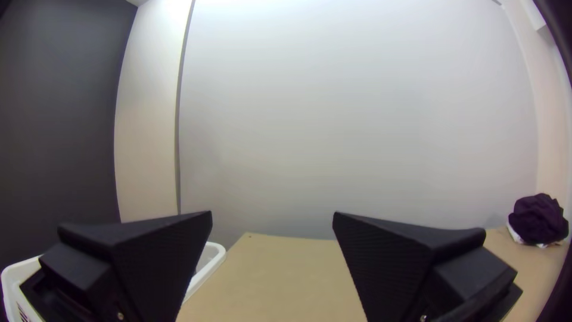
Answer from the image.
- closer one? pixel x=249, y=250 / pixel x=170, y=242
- pixel x=170, y=242
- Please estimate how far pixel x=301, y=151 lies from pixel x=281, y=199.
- 0.178 m
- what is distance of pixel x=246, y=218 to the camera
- 0.744 m
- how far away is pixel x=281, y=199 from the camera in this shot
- 0.705 m
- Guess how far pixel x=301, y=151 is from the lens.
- 0.680 m
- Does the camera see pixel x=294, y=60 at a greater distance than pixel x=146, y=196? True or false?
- false
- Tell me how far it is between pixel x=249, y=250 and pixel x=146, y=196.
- 0.709 m
